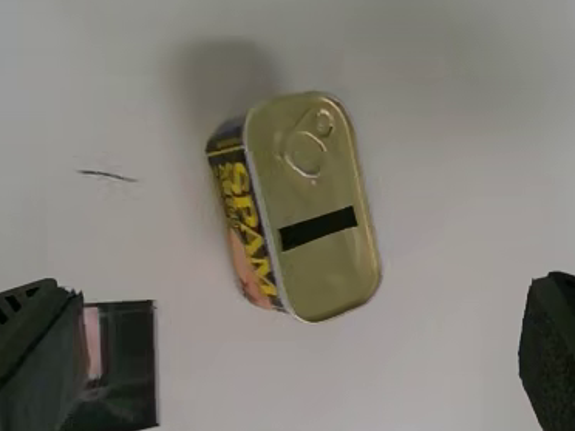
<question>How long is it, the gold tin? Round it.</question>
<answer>0.10 metres end to end.</answer>
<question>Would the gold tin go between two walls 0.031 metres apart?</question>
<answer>no</answer>
